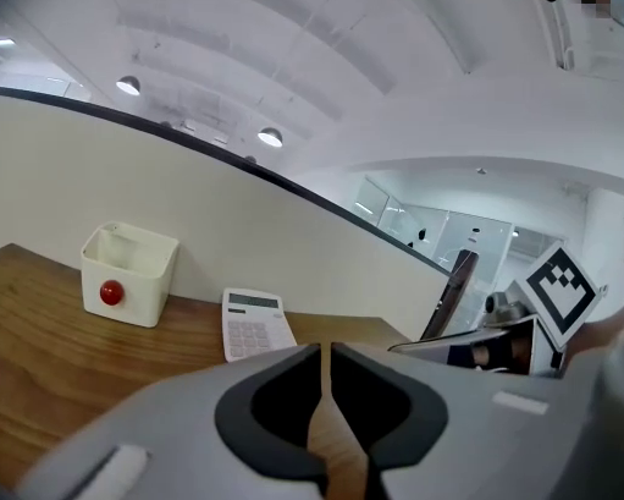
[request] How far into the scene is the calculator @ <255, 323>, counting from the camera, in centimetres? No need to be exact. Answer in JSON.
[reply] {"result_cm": 29}
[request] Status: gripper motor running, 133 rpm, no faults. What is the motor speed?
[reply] 133 rpm
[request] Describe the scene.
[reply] A black two-fingered gripper points over a wooden desk with a pale partition behind it. A calculator and an off-white open container with a red ball-like knob on its front sit on the desk. Beyond the partition is a bright white room with ceiling lights and glass panels.
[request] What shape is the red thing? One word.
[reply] Round
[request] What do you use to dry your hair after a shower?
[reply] A towel or hair dryer
